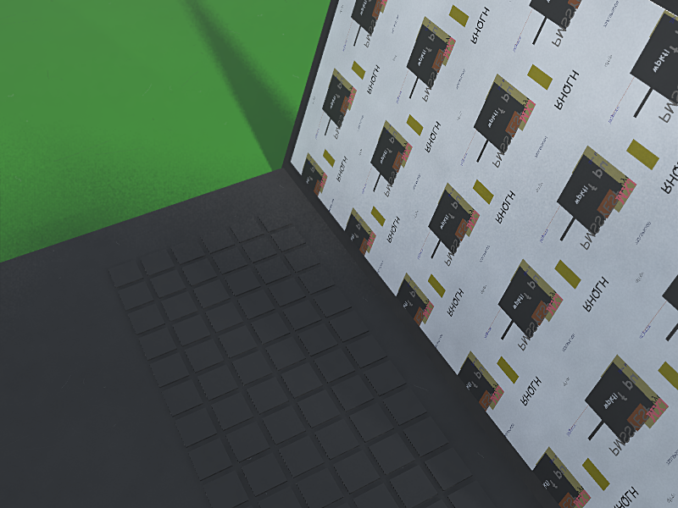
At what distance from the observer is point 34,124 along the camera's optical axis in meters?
0.543

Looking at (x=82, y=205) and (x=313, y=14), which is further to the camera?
(x=313, y=14)

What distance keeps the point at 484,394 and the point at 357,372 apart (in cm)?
6.6

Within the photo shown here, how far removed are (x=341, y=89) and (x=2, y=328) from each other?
0.755ft

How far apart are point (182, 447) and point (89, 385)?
63 millimetres

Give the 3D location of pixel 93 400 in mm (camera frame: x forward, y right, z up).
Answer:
(363, -122, -73)

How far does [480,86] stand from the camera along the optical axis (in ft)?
1.085

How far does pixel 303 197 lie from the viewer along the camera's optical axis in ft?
1.535

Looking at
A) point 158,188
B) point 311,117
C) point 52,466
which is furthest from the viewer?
point 158,188

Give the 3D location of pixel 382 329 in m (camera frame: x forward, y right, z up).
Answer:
(0.394, 0.024, -0.041)

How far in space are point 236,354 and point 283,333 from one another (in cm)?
2.8

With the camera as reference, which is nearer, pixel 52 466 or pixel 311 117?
pixel 52 466

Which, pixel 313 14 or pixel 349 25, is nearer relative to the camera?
pixel 349 25

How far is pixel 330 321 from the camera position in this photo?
39.6 centimetres

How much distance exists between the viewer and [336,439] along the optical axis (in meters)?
0.347

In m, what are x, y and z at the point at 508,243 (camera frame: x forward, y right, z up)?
(0.326, 0.076, 0.005)

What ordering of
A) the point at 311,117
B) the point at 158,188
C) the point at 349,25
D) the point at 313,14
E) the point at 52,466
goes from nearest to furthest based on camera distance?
the point at 52,466 < the point at 349,25 < the point at 311,117 < the point at 158,188 < the point at 313,14

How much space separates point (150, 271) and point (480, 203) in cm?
19.7

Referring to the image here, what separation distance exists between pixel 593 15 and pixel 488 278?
12.2 cm

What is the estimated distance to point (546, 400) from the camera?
1.038 feet

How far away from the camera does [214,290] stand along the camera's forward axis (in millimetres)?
412

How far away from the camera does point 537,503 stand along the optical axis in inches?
12.83

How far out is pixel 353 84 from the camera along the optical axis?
0.412 meters
